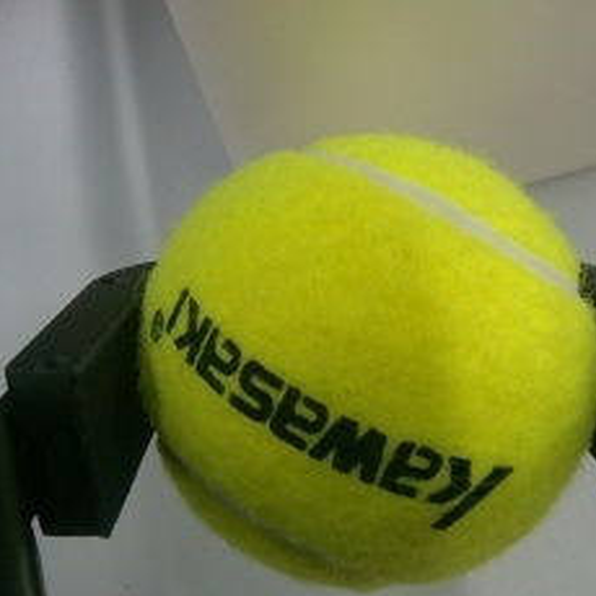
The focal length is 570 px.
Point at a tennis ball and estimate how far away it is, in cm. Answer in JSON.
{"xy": [371, 340], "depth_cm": 6.4}
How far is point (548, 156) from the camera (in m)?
0.185
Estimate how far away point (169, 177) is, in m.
0.201
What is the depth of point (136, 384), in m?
0.084
